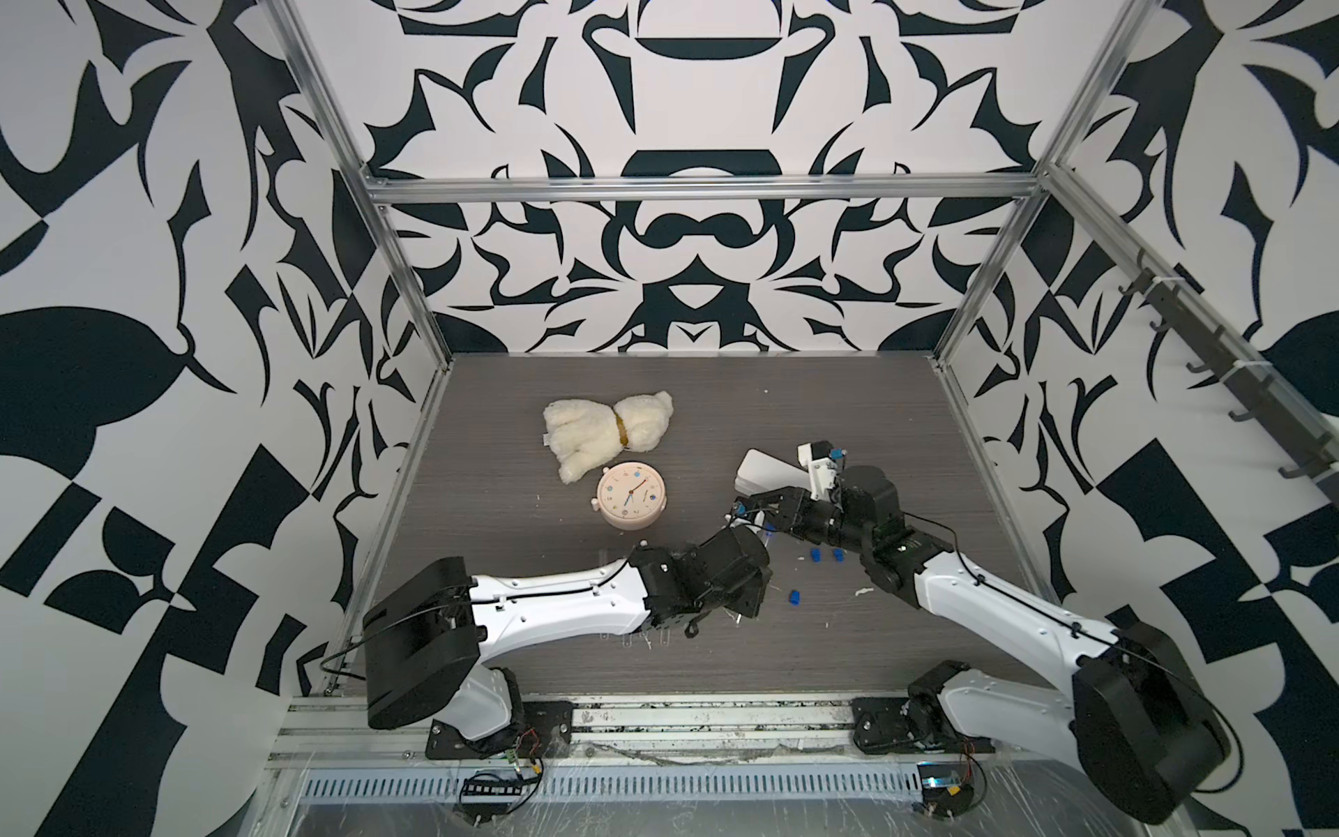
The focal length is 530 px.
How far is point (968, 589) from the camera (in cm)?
55.2
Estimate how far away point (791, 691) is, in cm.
79.5
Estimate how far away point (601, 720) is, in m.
0.769
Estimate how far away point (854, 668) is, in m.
0.814
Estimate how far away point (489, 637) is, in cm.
43.5
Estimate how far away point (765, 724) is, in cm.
77.0
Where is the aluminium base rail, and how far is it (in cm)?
(787, 734), 75.6 cm
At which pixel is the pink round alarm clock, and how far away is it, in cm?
(631, 494), 96.7 cm
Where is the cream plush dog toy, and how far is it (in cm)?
(581, 434), 96.4 cm
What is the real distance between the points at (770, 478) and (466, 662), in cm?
66.2
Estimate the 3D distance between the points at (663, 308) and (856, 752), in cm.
87.6
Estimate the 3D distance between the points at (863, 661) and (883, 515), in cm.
31.4
